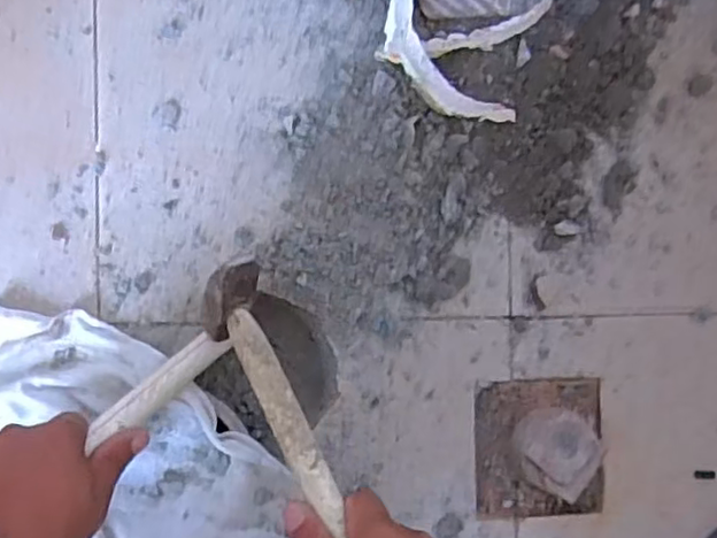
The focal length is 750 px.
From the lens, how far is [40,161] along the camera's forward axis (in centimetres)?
51.3

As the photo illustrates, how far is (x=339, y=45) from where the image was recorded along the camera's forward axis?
56.4 centimetres

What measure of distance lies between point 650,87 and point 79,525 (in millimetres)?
529

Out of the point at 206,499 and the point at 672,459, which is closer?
the point at 206,499

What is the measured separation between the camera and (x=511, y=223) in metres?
0.584

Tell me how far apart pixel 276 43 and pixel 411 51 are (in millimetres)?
99

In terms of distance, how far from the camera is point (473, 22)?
0.584 metres

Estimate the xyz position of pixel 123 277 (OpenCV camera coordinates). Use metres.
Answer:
(-0.163, 0.006, 0.519)

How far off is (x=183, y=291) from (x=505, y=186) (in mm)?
253

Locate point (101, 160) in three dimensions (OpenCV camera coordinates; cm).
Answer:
(-17.8, -7.5, 52.1)

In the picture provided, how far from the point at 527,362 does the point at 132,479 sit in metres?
0.302

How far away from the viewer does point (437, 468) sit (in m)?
0.557

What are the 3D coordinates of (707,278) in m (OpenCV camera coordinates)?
(0.282, 0.008, 0.615)

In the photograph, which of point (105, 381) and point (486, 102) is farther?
point (486, 102)

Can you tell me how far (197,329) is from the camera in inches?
20.73

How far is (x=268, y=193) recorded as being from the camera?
54.3 centimetres

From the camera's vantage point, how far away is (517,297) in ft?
1.905

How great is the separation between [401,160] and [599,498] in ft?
0.990

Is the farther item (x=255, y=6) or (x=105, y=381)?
(x=255, y=6)

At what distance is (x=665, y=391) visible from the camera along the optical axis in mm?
598

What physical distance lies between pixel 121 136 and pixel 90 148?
2.3 centimetres
